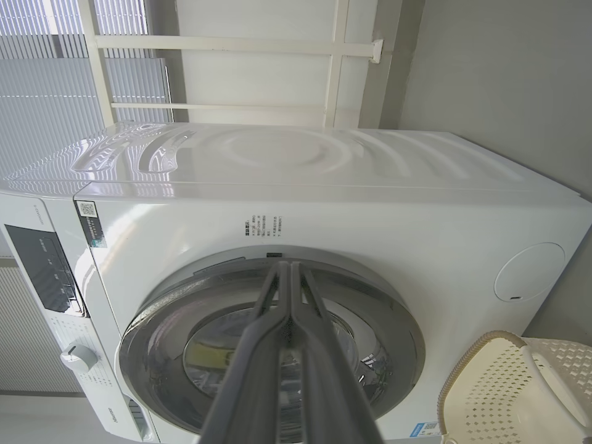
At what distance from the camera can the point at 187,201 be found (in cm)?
34.4

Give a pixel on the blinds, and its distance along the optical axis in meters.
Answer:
(9, 111), 1.003 meters

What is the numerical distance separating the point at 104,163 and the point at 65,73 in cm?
86.0

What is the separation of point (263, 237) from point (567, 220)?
0.390 m

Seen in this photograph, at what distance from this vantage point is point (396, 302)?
0.378m

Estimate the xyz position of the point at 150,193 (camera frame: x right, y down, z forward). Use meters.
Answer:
(-0.175, -0.034, 0.350)

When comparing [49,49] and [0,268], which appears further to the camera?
[0,268]

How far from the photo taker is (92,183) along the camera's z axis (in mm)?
367

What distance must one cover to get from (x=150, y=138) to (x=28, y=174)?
205mm

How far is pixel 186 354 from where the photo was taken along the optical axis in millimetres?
458

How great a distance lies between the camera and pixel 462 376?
0.500 m

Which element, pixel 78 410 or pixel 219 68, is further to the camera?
pixel 78 410

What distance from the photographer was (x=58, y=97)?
998mm

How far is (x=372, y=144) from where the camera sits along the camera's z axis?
1.894 feet

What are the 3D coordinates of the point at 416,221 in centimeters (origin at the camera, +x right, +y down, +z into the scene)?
(14.7, -0.1, 37.3)

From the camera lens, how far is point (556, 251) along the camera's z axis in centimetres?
41.3

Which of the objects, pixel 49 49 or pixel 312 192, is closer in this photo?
pixel 312 192

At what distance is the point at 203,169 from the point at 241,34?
791mm
